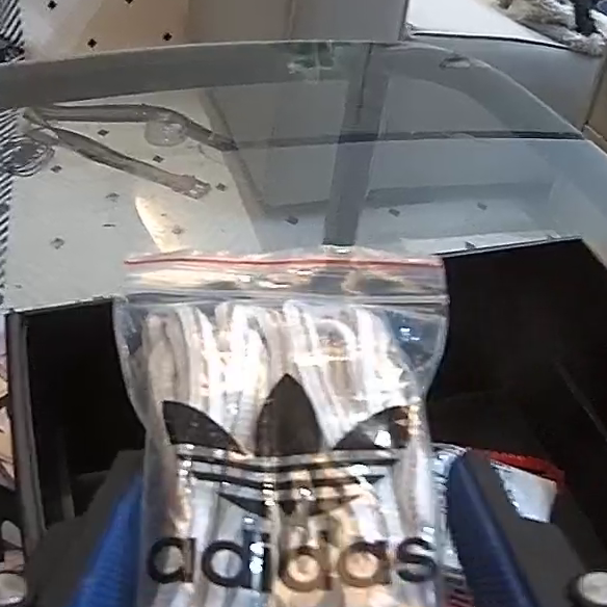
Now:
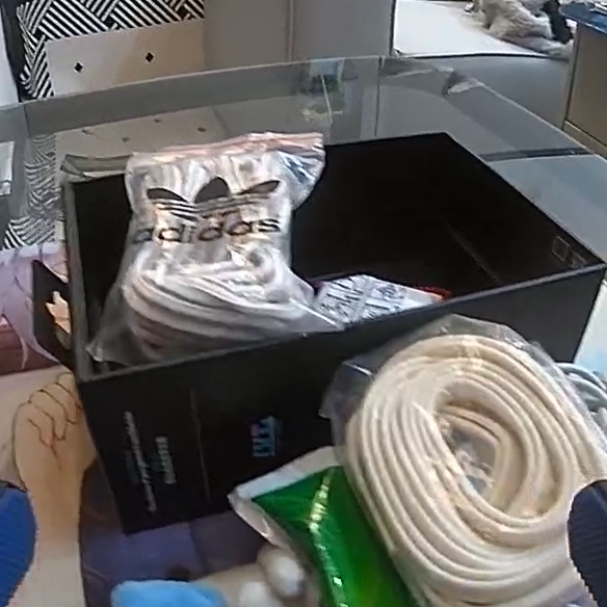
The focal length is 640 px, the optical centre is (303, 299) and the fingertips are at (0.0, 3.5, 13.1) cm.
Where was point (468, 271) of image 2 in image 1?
[581, 436]
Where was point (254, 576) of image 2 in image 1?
out of view
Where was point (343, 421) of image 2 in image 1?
out of view
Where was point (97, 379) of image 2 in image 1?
out of view
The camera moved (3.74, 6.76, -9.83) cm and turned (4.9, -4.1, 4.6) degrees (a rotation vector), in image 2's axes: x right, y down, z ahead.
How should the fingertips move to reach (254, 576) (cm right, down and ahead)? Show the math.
Same point in image 1: out of view, so can't triangulate
Depth by eye ≈ 15.9 cm
Right of the camera ≈ -1.3 cm
Down from the camera ≈ 7.4 cm
Offset = (right, down, depth) − fingertips = (-1.3, 7.4, 15.9) − (0.0, 3.5, 13.1) = (-1.3, 3.9, 2.8) cm
Is that point where the fingertips would close? no
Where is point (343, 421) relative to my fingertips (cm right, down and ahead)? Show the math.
Same point in image 1: out of view, so can't triangulate
Depth by eye ≈ 17.3 cm
Right of the camera = (x − centre x) × depth / focal length = (343 − 303) × 17.3 / 640 = 1.1 cm
Down from the camera = (y − centre y) × depth / focal length = (421 − 299) × 17.3 / 640 = 3.3 cm
Offset = (right, down, depth) − fingertips = (1.1, 3.3, 17.3) − (0.0, 3.5, 13.1) = (1.1, -0.2, 4.2) cm
Is that point where the fingertips would close? no
